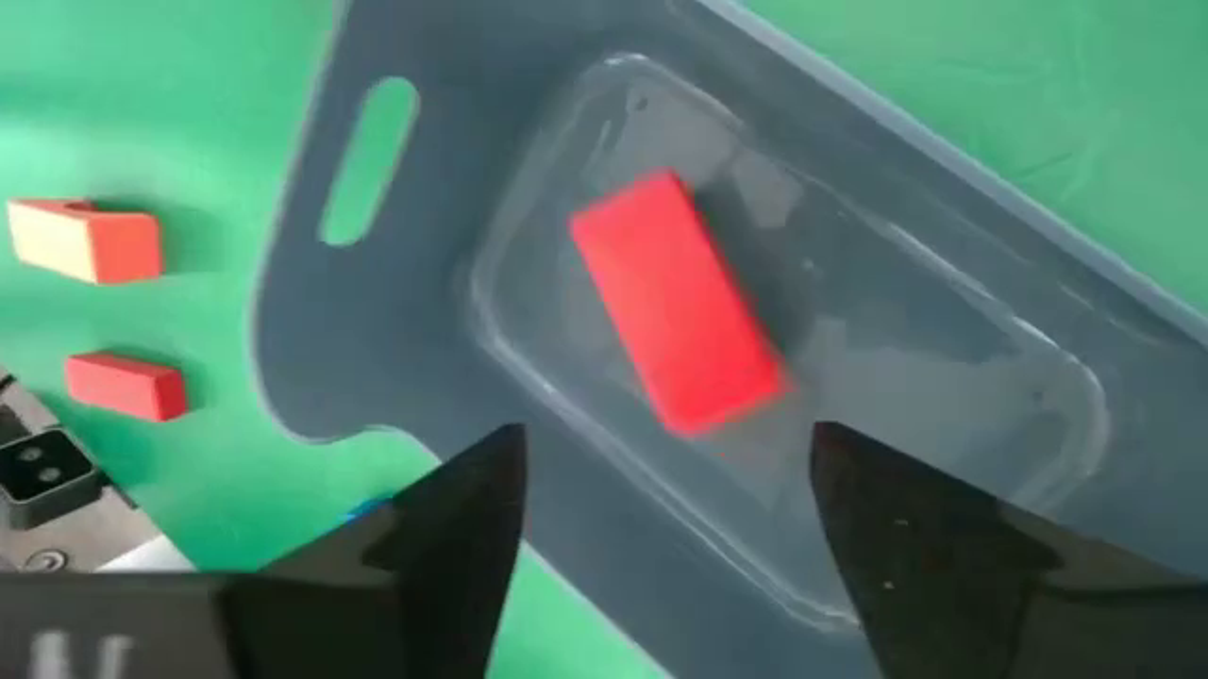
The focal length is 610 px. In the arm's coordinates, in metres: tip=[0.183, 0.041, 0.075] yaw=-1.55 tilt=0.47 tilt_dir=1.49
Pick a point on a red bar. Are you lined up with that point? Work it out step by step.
Red bar: at (676, 327)
Going straight down, the gripper lands at: (734, 363)
Error right in the image ≈ -0.015 m
Error up in the image ≈ 0.008 m
Image right, in the arm's axes = (cos(yaw), sin(yaw)) = (cos(-1.55), sin(-1.55)) = (0.021, -1.000)
Image up, in the arm's axes = (-sin(yaw), cos(yaw)) = (1.000, 0.021)
Move = error right × image right + error up × image up = -0.015 × (0.021, -1.000) + 0.008 × (1.000, 0.021) = (0.008, 0.015) m
Target = tip + move = (0.183, 0.041) + (0.008, 0.015) = (0.191, 0.056) m
Distance to move = √(0.008² + 0.015²) = 0.017 m
Lined up (within 0.02 m)? 0.017 < 0.02, so yes
